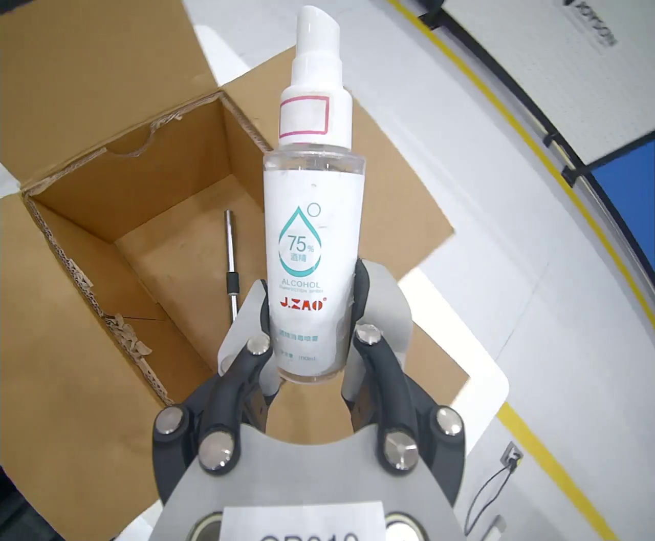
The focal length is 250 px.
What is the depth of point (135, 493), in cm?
18.7
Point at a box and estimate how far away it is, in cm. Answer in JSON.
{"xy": [126, 149], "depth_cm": 26.4}
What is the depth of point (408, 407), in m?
0.069
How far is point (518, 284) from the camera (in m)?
1.401
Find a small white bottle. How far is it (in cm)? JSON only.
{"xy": [312, 177], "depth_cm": 9.0}
